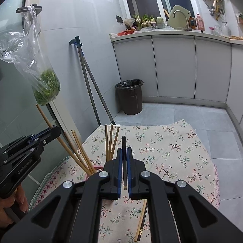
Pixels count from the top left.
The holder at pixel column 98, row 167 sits 0.316 metres from the camera.
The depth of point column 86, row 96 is 0.776 metres.
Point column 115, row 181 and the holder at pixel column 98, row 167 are 0.271 metres apart.
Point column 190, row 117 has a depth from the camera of 0.943 metres.
